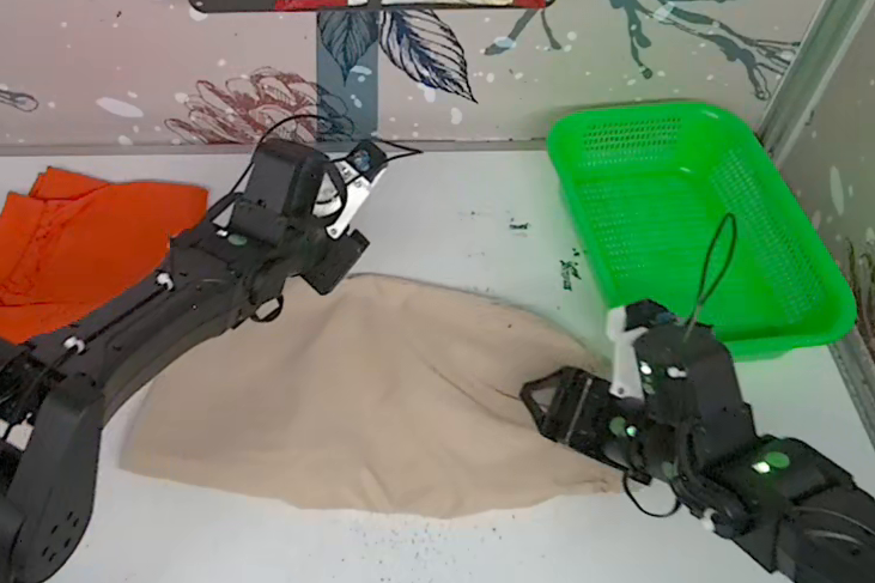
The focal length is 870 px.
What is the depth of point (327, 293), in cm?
84.8
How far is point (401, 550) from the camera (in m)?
0.871
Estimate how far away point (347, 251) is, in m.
0.833
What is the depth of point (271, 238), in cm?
72.5
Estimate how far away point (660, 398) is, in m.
0.657
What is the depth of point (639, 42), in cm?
115.5
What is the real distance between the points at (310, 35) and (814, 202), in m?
0.720
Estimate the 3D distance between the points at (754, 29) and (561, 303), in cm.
44.9
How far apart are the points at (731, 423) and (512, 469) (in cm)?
28.9
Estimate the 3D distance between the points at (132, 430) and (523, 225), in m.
0.558
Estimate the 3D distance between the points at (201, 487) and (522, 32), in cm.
69.8
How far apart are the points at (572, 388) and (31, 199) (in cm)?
73.5
